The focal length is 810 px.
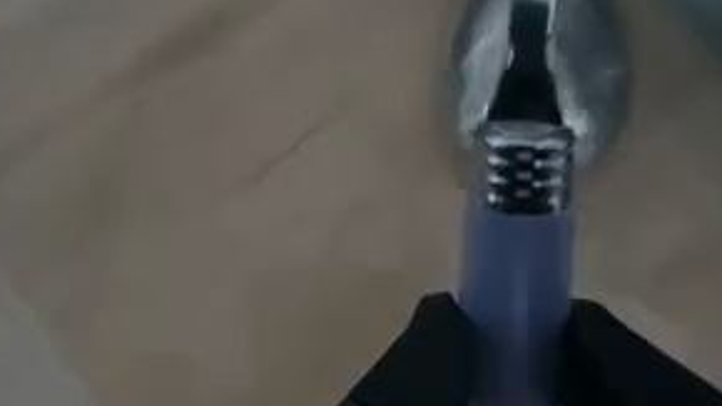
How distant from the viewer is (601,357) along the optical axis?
3.32 inches

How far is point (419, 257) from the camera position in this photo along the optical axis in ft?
0.483

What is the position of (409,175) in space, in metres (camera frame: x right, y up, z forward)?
(0.009, 0.005, 0.149)

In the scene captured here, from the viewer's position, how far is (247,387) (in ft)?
0.467

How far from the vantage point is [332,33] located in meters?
0.152

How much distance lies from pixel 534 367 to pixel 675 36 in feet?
0.309

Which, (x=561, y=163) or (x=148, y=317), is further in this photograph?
(x=148, y=317)

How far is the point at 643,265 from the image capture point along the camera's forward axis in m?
0.150

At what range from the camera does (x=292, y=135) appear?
0.489 feet

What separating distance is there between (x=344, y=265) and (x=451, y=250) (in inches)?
0.77

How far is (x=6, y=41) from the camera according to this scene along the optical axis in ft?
0.483

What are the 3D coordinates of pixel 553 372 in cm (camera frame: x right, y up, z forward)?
(2.3, -2.0, 9.2)

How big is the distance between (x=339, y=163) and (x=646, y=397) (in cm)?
8.5

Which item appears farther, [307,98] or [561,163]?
[307,98]

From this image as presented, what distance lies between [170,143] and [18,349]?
0.140 feet

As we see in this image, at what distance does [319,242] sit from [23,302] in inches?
1.98

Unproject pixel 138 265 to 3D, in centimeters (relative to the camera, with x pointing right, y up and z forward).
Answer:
(-3.8, -1.1, 14.4)

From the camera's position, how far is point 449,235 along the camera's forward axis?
14.8cm

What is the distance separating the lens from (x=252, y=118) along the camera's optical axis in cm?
14.9
